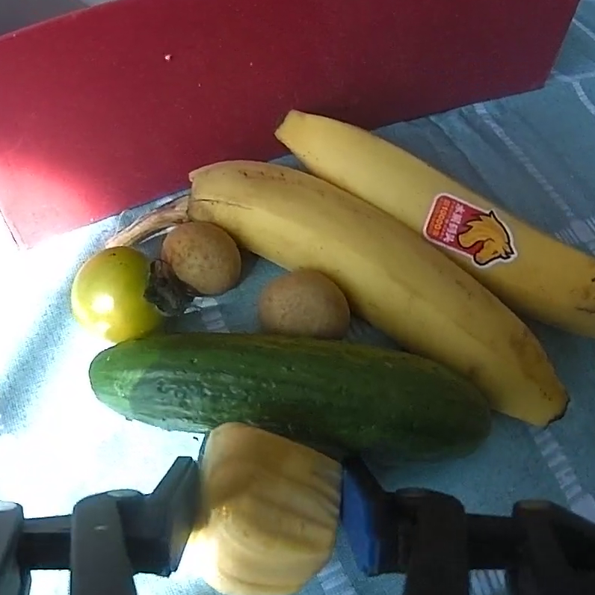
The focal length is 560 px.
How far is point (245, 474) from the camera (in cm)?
13.4
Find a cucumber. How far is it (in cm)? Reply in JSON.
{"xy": [344, 396], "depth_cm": 16.0}
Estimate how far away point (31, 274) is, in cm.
20.8
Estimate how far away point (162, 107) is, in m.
0.186
